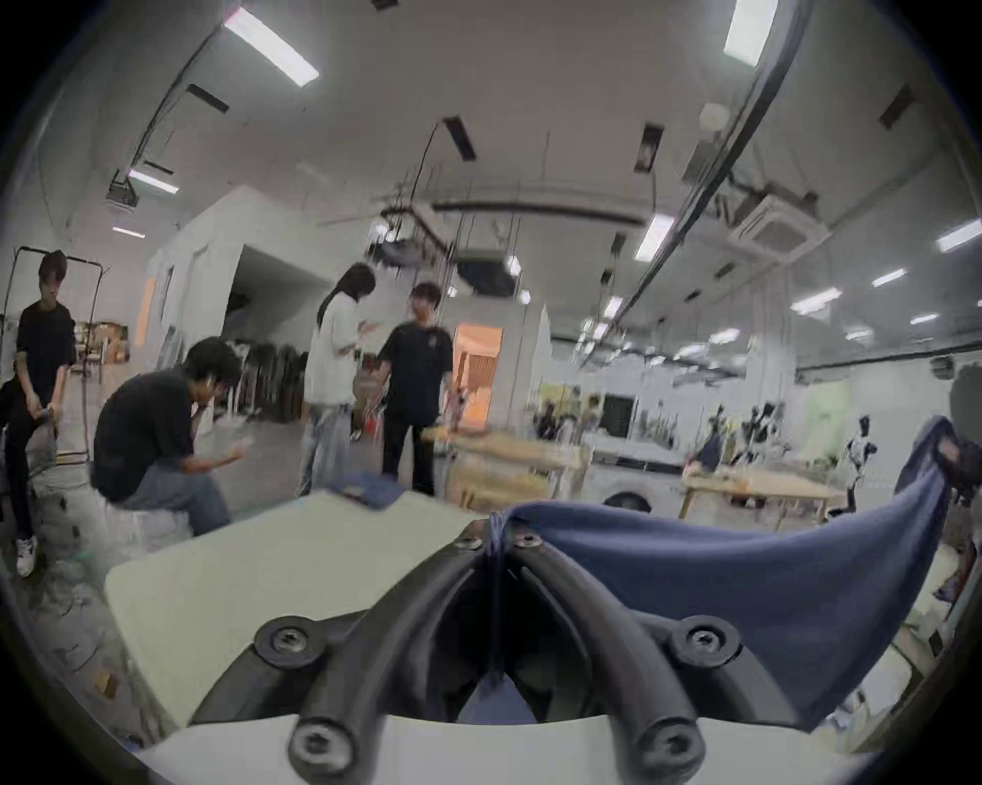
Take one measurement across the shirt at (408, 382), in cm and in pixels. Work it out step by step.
Actual span ≈ 71.2 cm
Endpoints: (398, 416), (427, 328)
Apparent span = √((427 − 398)² + (416 − 328)²) = 93 px
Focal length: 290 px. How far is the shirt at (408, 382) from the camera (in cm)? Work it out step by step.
Distance = focal length × actual span / apparent span = 290 × 71.2 / 93 = 222.0 cm
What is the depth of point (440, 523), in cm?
98.2
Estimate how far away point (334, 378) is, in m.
1.610
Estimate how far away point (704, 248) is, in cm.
544.5
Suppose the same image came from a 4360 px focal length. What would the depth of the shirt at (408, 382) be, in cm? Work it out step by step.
Distance = focal length × actual span / apparent span = 4360 × 71.2 / 93 = 3338.0 cm
